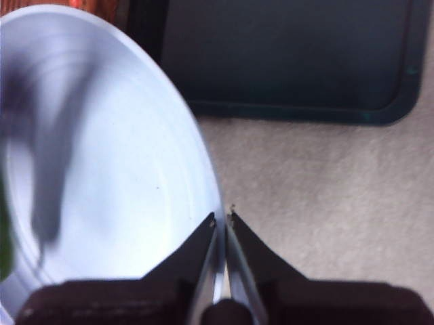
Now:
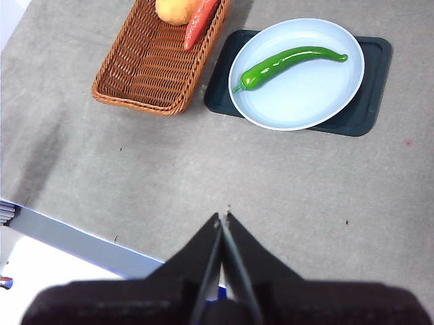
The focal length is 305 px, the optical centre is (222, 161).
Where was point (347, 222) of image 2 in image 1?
hidden
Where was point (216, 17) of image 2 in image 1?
out of view
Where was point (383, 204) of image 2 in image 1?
out of view
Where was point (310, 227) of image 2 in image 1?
hidden
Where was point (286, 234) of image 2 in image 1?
hidden
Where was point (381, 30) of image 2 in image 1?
out of view
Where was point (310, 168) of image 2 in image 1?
[306, 197]
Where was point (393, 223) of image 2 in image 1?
out of view
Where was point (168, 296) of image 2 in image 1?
on the gripper
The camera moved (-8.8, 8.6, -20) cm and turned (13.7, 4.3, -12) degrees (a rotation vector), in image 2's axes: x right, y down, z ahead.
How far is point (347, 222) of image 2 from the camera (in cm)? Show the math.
In image 1: hidden, so can't triangulate
Depth by eye ≈ 39.5 cm
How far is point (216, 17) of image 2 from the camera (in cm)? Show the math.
In image 1: out of view, so can't triangulate
Depth by eye ≈ 49.3 cm
